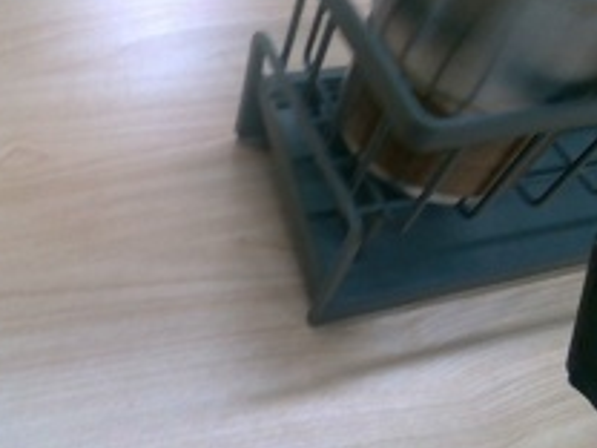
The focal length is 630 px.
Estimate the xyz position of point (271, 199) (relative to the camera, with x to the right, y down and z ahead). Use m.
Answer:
(-0.012, -0.010, 0.261)

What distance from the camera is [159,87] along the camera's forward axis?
0.28 metres

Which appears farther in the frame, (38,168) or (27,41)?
(27,41)

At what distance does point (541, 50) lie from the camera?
0.16 meters

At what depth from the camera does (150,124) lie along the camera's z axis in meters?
0.27

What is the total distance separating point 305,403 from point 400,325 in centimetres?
5.0

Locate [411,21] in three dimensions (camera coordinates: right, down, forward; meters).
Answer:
(0.029, -0.053, 0.170)

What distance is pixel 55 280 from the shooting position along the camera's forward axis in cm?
21.6

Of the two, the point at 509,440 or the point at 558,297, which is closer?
the point at 509,440

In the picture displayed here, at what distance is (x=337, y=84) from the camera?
240 millimetres

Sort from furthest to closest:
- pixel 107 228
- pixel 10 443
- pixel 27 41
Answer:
pixel 27 41, pixel 107 228, pixel 10 443

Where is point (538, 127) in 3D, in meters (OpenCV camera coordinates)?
(0.060, -0.024, 0.170)

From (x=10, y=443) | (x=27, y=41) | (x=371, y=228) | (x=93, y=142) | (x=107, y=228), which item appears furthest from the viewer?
(x=27, y=41)

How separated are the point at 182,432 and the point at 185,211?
89 millimetres

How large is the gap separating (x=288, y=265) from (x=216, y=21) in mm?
146

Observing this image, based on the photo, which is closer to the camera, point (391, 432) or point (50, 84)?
point (391, 432)

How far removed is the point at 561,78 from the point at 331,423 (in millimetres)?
124

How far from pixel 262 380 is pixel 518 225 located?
4.65 inches

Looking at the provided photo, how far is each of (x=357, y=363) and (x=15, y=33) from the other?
8.55 inches

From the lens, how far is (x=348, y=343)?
0.758 ft

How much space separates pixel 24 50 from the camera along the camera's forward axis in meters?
0.28

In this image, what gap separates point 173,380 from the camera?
0.21 m

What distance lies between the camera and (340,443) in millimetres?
209
